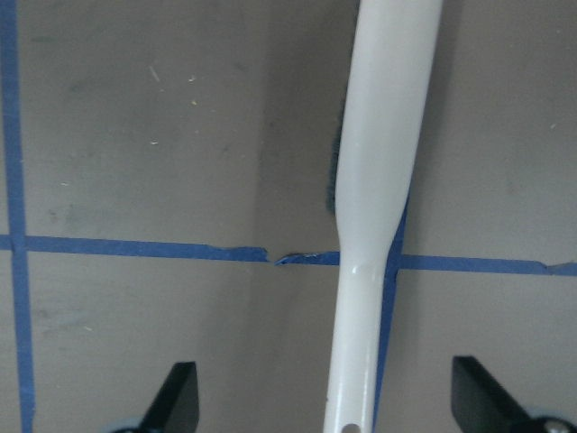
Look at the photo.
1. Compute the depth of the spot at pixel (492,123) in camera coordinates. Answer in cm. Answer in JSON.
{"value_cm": 26.2}
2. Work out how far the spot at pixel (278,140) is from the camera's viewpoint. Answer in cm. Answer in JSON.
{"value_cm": 25.5}
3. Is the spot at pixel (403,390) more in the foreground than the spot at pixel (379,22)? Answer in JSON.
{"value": false}
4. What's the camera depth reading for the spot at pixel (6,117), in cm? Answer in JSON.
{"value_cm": 24.2}
